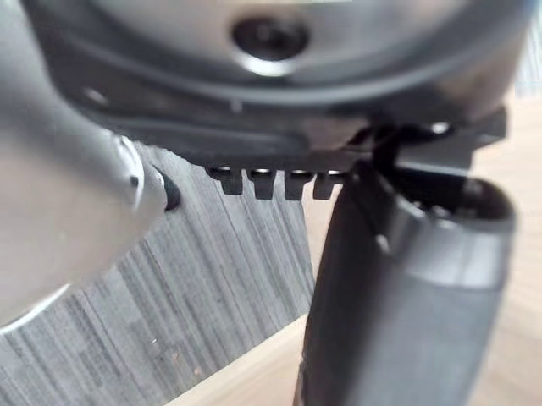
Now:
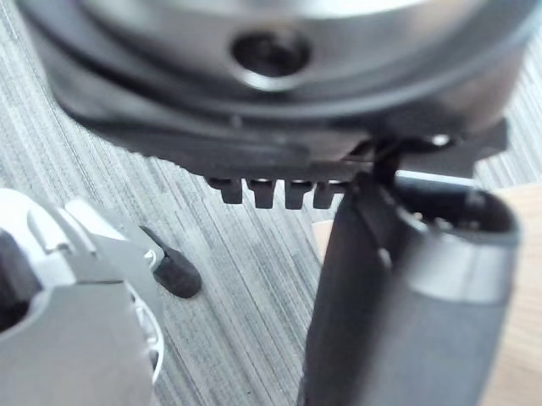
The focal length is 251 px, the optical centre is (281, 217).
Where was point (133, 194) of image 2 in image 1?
hidden
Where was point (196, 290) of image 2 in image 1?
[175, 204]
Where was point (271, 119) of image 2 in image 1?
moved
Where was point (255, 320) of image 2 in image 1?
[230, 239]
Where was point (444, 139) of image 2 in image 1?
moved
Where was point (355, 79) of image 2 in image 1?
moved
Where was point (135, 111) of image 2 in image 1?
moved
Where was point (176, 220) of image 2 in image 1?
hidden
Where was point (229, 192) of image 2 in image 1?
on the gripper
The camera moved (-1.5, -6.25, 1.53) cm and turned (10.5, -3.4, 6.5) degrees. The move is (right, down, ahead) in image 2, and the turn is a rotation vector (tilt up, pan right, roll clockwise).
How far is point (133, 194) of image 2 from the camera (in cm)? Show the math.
Match in image 1: hidden, so can't triangulate
Depth by eye ~ 51.6 cm
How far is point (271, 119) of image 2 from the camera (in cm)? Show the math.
Match in image 1: it moved, so can't triangulate
Depth by eye ~ 4.8 cm
